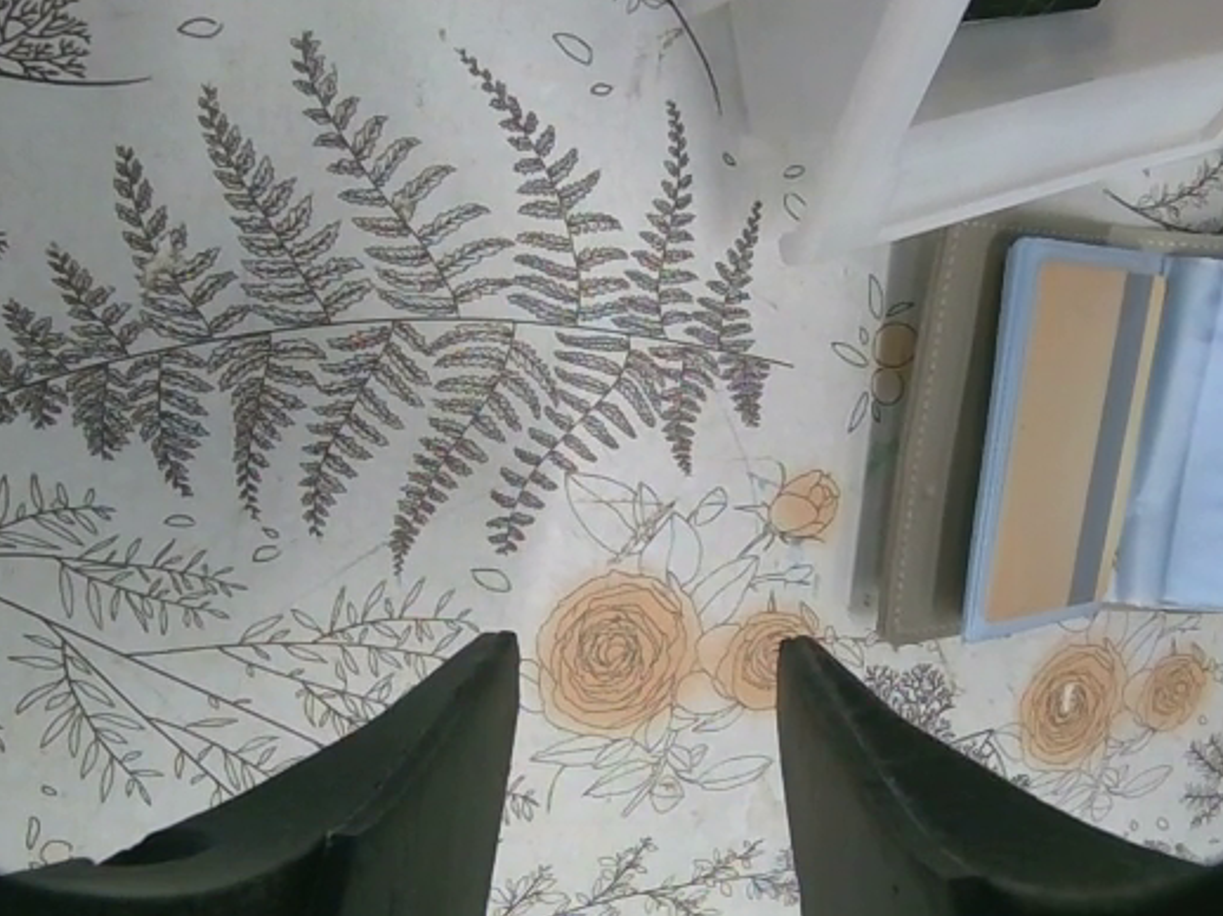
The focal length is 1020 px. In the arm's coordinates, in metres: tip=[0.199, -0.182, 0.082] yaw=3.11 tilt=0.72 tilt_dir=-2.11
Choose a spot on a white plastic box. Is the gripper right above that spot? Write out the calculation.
White plastic box: pixel (919, 152)
Spot straight below the gripper: (512, 528)
Gap right in the image: about 0.065 m
Gap up in the image: about 0.075 m
Image right, in the arm's axes = (cos(yaw), sin(yaw)) = (cos(3.11), sin(3.11)) = (-1.000, 0.032)
Image up, in the arm's axes = (-sin(yaw), cos(yaw)) = (-0.032, -1.000)
Move = gap right * image right + gap up * image up = 0.065 * (-1.000, 0.032) + 0.075 * (-0.032, -1.000) = (-0.067, -0.073) m
New position = tip + move = (0.199, -0.182) + (-0.067, -0.073) = (0.132, -0.255) m
Distance to move = sqrt((-0.067)^2 + (-0.073)^2) = 0.099 m
Lined up (within 0.02 m)? 0.099 >= 0.02, so no
